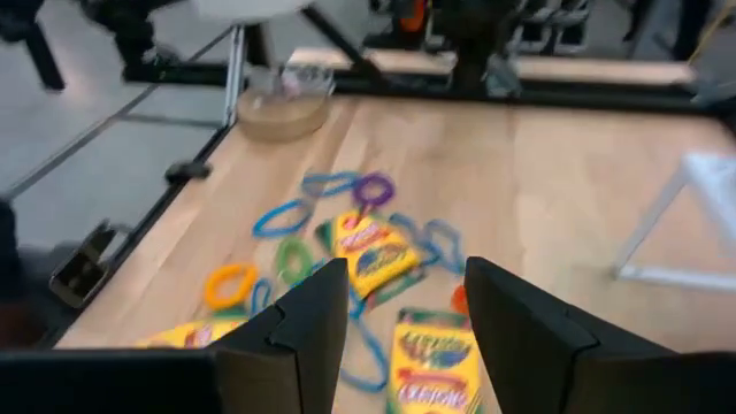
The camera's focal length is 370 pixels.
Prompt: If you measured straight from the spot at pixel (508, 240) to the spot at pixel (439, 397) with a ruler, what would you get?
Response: 7.4 inches.

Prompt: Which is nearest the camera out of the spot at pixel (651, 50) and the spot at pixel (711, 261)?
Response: The spot at pixel (711, 261).

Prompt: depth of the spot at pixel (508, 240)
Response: 15.7 inches.

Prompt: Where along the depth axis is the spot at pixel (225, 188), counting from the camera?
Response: 19.0 inches.

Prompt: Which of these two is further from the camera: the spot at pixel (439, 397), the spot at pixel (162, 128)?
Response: The spot at pixel (162, 128).

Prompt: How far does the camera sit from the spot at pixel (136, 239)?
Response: 16.7 inches.

